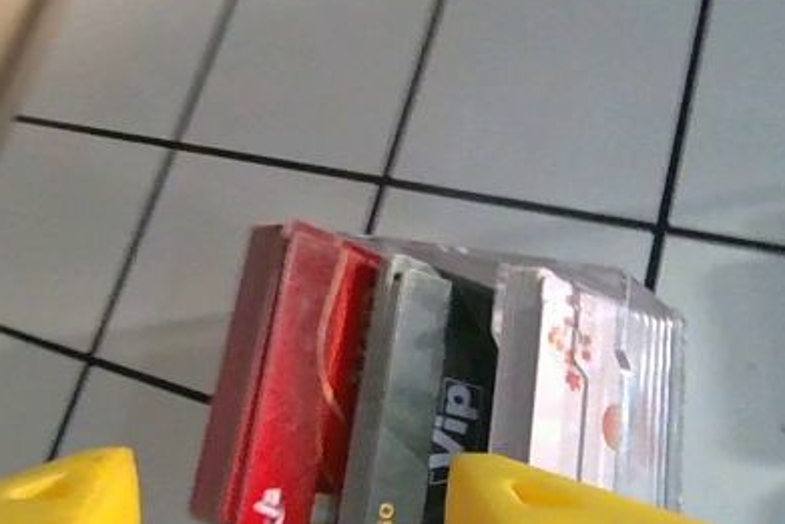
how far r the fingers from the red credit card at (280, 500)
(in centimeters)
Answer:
12.4 centimeters
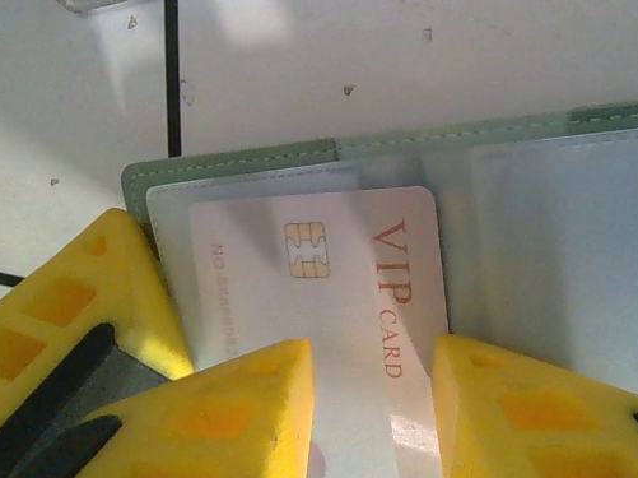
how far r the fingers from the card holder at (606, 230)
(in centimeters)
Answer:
4.7 centimeters
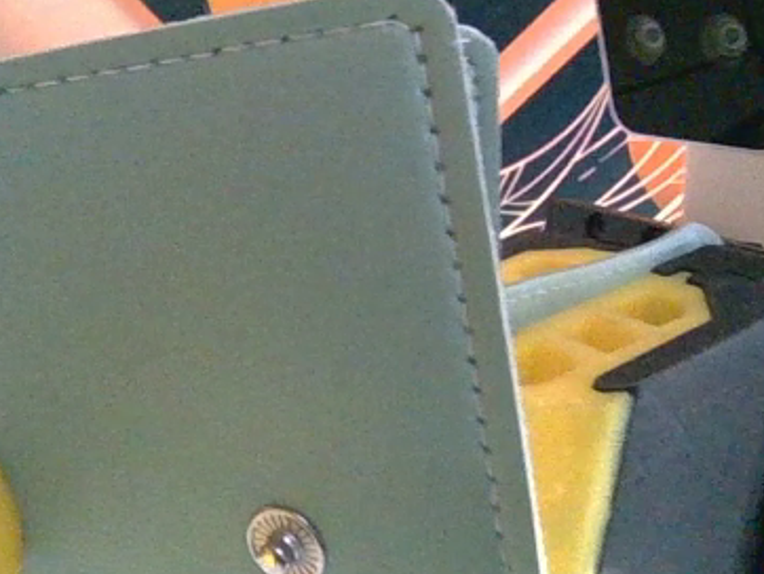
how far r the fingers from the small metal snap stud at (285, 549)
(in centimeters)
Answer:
1.6 centimeters
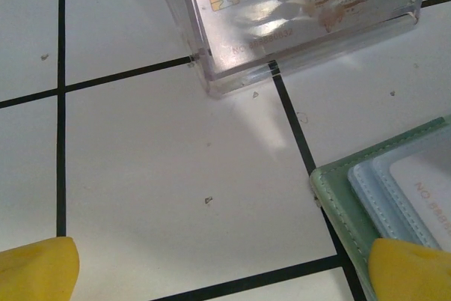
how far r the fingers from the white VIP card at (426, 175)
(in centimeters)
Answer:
7.3 centimeters
